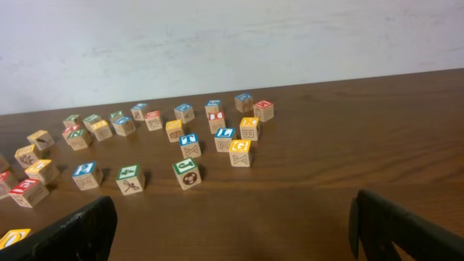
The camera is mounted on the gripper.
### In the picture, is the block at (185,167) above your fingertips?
yes

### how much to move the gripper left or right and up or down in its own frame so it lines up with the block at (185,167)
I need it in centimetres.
left 6.3 centimetres and down 11.5 centimetres

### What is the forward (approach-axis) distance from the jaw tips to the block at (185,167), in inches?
8.1 inches

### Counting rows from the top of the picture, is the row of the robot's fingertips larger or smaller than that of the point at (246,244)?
smaller

